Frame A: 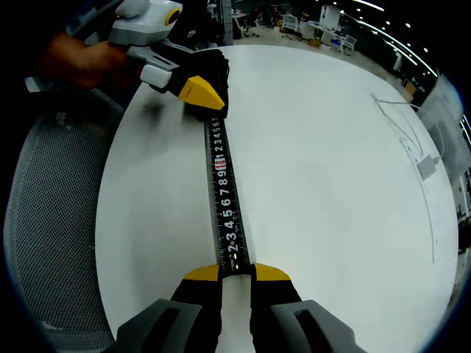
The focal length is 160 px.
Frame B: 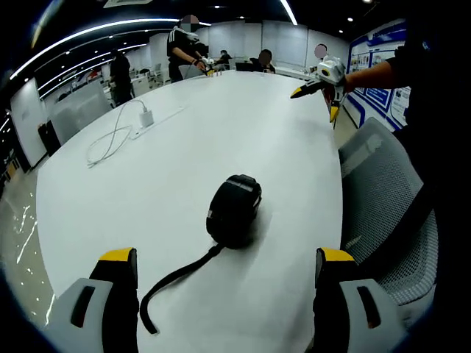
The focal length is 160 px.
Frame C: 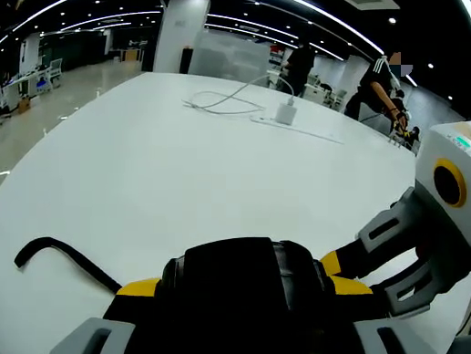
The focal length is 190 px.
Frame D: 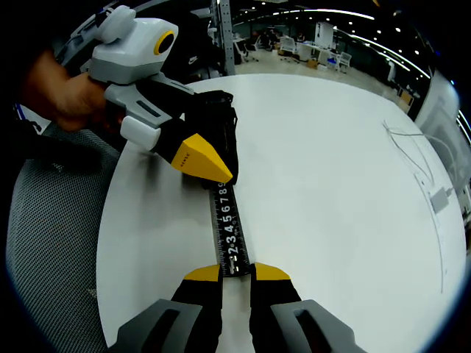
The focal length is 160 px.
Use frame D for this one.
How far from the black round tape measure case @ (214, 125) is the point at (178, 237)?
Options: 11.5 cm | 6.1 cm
11.5 cm
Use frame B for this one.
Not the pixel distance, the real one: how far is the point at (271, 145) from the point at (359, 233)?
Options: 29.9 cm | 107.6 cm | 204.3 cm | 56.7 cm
29.9 cm
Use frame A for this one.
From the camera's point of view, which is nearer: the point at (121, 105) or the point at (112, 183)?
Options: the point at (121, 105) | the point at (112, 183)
the point at (112, 183)
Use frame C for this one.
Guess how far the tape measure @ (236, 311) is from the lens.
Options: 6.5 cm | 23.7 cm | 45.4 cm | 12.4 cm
6.5 cm
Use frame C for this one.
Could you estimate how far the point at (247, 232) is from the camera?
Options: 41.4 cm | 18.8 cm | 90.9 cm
18.8 cm
